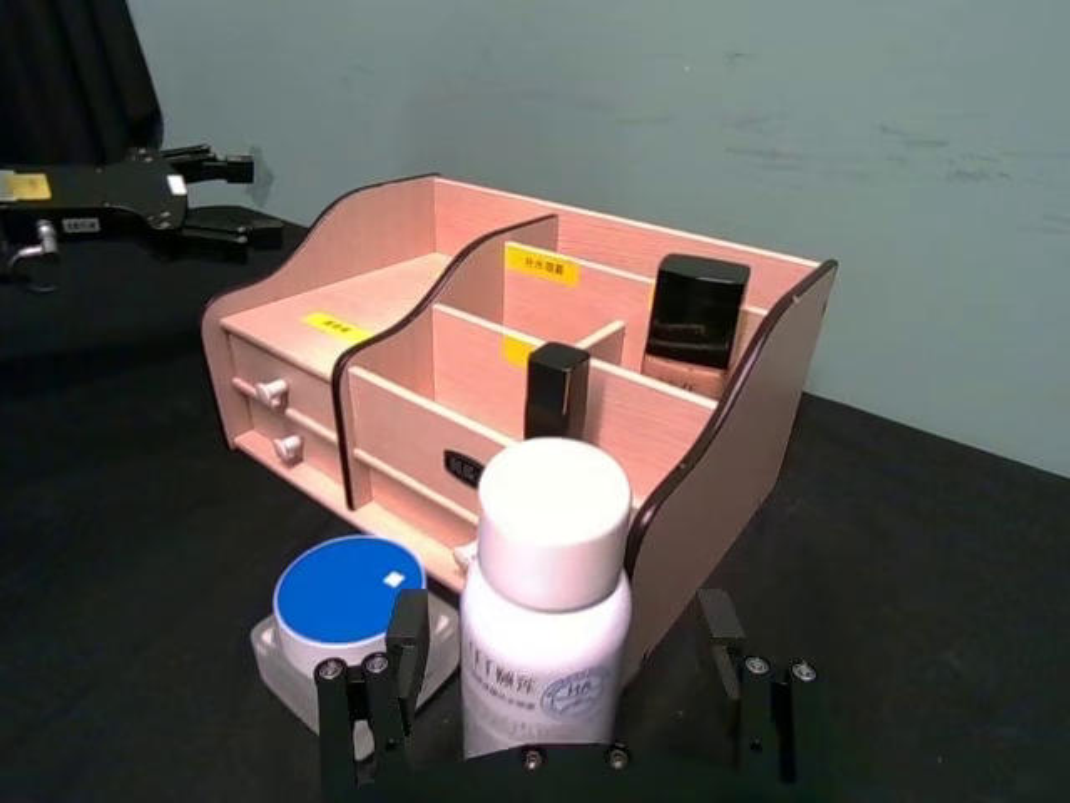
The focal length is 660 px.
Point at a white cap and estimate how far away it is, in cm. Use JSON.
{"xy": [555, 494], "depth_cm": 15.0}
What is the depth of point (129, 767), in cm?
23.4
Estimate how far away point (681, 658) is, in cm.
28.2
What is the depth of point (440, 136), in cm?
63.8
